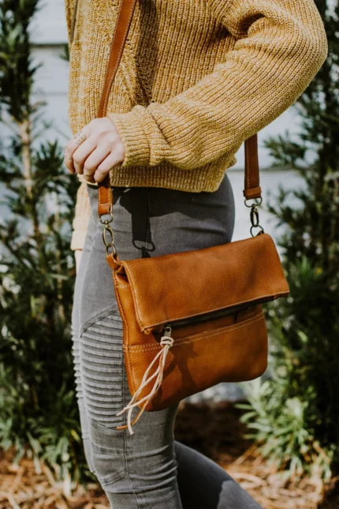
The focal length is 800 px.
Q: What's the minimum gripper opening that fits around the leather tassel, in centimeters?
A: 2.6
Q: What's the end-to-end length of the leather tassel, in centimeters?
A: 15.0
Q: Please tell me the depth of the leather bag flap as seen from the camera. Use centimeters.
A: 116.8
